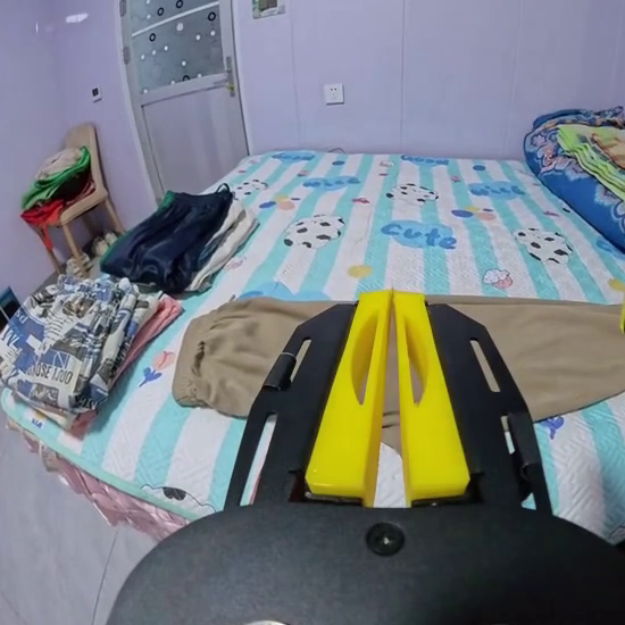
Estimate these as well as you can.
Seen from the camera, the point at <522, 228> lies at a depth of 862 millimetres.
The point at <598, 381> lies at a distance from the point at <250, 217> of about 1058 millimetres.
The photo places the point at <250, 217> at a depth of 1040 millimetres.
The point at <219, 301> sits 794 millimetres from the camera.
